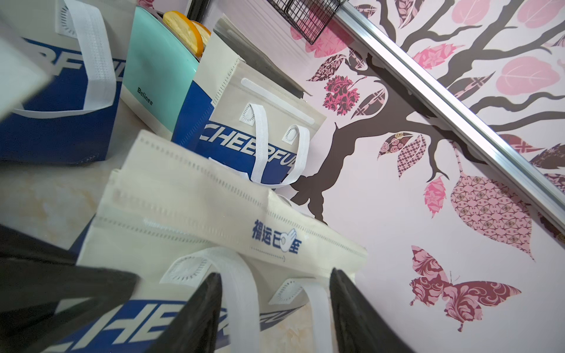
Question: Estimate the vertical offset, in the tool frame, from the end-effector axis to the teal toaster.
a) up by 9cm b) down by 9cm
Answer: a

Question: Is my hand nearer to the white handle strap seen at (89, 26) or to the bag seen at (57, 129)?
a) the bag b) the white handle strap
Answer: b

Question: Given the gripper's current pointing direction, how far ahead of the fingertips is the teal toaster?
a) 58cm b) 37cm
Answer: b

Question: How much lateral travel brings the tool tip in line with the teal toaster?
a) left by 23cm b) right by 23cm
Answer: a

